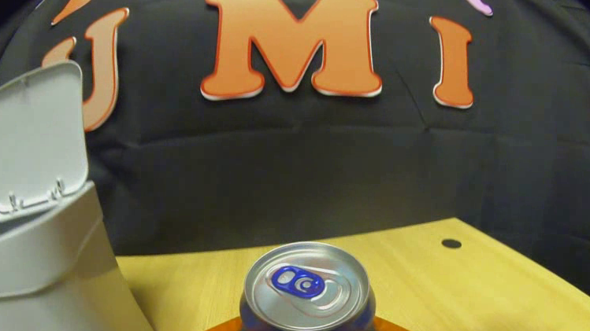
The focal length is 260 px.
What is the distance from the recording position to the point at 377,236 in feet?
2.17

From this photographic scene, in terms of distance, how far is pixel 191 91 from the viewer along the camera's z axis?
19.33 inches

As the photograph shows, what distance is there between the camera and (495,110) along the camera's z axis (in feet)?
2.02

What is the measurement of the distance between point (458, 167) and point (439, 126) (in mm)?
169

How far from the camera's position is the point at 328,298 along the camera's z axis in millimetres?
89

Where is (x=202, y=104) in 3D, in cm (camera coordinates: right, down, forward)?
(-19.7, -15.3, 50.3)

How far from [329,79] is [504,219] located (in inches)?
35.01

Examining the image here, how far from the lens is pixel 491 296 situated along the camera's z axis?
1.107 feet

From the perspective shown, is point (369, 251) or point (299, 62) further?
point (369, 251)

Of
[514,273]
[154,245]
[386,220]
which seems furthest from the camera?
[386,220]

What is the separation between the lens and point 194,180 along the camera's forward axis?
1.805ft

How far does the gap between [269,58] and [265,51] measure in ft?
0.07

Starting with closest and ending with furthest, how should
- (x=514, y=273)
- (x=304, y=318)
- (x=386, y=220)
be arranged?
(x=304, y=318)
(x=514, y=273)
(x=386, y=220)

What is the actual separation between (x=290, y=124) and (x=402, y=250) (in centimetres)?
45.3

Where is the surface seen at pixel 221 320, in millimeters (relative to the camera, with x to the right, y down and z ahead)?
(-142, 319, 369)

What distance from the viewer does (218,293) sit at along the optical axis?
17.86 inches

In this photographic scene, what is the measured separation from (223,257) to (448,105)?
769 mm

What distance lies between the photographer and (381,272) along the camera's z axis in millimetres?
494

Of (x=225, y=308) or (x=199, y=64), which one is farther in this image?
(x=199, y=64)

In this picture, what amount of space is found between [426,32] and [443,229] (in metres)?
0.66

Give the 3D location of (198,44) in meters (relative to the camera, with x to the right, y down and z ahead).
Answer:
(-0.205, -0.308, 0.462)

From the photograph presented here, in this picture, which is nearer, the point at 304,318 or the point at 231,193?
the point at 304,318

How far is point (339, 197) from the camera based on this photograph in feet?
2.05
